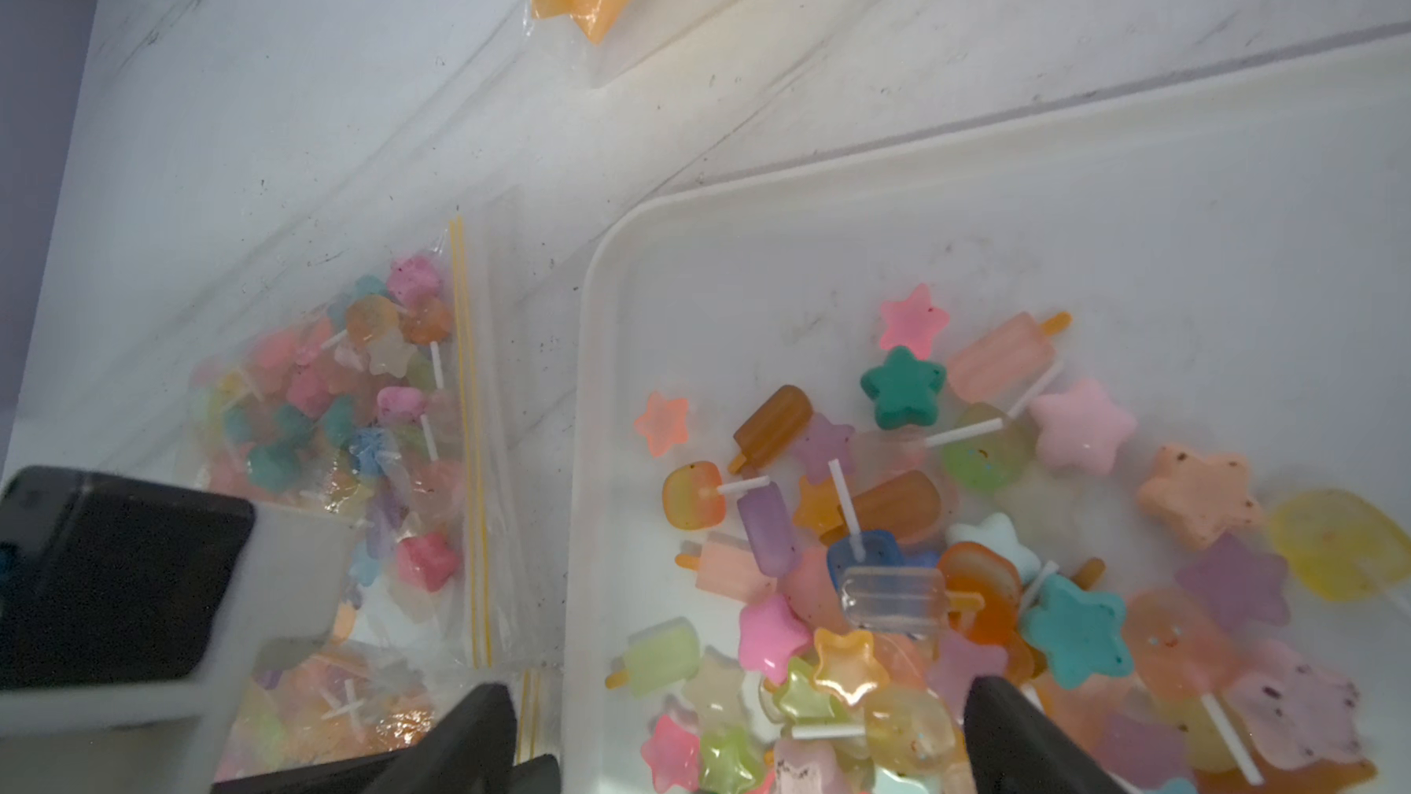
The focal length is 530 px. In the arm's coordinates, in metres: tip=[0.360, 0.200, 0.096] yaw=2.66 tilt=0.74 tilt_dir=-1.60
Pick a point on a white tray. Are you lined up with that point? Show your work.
White tray: at (1254, 223)
Where the gripper would land if lowered vertically: (810, 641)
Gap right in the image: about 0.116 m
Gap up in the image: about 0.101 m
Image right, in the arm's axes = (cos(yaw), sin(yaw)) = (cos(2.66), sin(2.66)) = (-0.886, 0.463)
Image up, in the arm's axes = (-sin(yaw), cos(yaw)) = (-0.463, -0.886)
Move = gap right * image right + gap up * image up = 0.116 * (-0.886, 0.463) + 0.101 * (-0.463, -0.886) = (-0.150, -0.036) m
Goal = tip + move = (0.360, 0.200) + (-0.150, -0.036) = (0.210, 0.164) m
Length of the move = sqrt((-0.150)^2 + (-0.036)^2) = 0.154 m
Lined up (within 0.02 m)? 0.154 >= 0.02, so no
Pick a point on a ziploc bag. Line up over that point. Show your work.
Ziploc bag: at (346, 416)
Where the gripper would land if lowered vertically: (810, 641)
Gap right in the image: about -0.212 m
Gap up in the image: about 0.072 m
Image right, in the arm's axes = (cos(yaw), sin(yaw)) = (cos(2.66), sin(2.66)) = (-0.886, 0.463)
Image up, in the arm's axes = (-sin(yaw), cos(yaw)) = (-0.463, -0.886)
Move = gap right * image right + gap up * image up = -0.212 * (-0.886, 0.463) + 0.072 * (-0.463, -0.886) = (0.154, -0.162) m
Goal = tip + move = (0.360, 0.200) + (0.154, -0.162) = (0.514, 0.038) m
Length of the move = sqrt(0.154^2 + (-0.162)^2) = 0.224 m
Lined up already (within 0.02 m)? 0.224 >= 0.02, so no
